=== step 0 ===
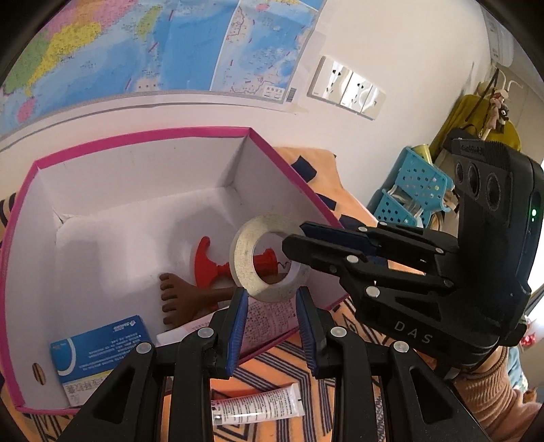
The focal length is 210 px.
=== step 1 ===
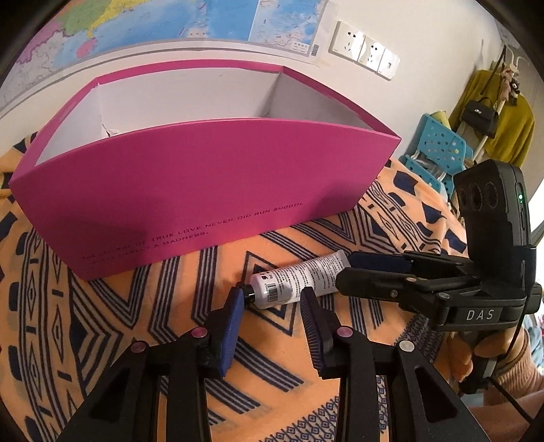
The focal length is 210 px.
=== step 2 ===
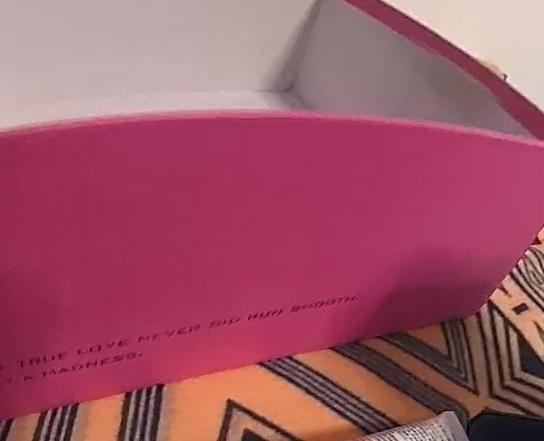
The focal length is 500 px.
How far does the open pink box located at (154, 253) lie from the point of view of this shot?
Depth: 13.0 centimeters.
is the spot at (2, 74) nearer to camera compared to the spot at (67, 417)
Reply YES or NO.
NO
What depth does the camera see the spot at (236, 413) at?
Roughly 16.8 centimeters.
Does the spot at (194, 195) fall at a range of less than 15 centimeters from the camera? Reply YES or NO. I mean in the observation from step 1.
YES
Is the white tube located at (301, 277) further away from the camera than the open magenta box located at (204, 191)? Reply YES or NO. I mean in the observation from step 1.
YES
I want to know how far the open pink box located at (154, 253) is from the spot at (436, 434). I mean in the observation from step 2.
Roughly 10.3 centimeters.
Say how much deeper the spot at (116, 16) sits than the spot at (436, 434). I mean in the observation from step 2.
It's 16.0 centimeters farther away.
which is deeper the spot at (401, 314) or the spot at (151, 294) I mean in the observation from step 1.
The spot at (401, 314) is more distant.
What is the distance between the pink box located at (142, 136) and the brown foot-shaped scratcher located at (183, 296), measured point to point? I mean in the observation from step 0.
I'd say 18.1 centimeters.
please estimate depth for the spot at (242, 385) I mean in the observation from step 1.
Somewhere near 10.6 centimeters.
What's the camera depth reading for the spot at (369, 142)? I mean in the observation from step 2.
About 13.4 centimeters.
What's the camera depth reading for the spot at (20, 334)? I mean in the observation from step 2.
Looks like 12.6 centimeters.
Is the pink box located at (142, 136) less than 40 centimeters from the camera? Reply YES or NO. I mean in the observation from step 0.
YES
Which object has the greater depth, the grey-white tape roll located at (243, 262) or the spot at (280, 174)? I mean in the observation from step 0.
The spot at (280, 174) is deeper.
